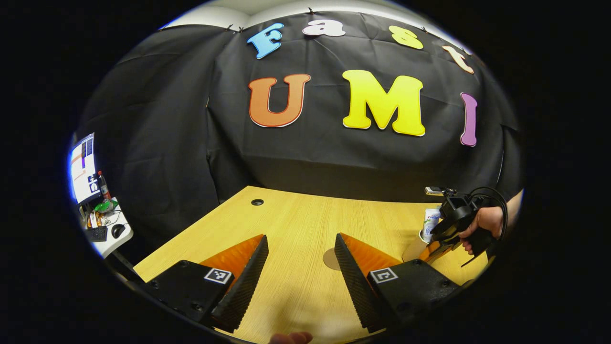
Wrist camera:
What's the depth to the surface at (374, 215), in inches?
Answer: The depth is 22.6 inches.
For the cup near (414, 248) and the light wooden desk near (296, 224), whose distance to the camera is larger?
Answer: The light wooden desk lies farther out.
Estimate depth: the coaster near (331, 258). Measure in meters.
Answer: Approximately 0.341 meters.
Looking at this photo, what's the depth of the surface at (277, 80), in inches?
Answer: Close to 24.3 inches.
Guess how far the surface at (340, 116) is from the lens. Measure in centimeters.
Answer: Its depth is about 61.1 centimeters.
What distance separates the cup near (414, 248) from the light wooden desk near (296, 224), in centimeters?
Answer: They're about 39.3 centimeters apart.
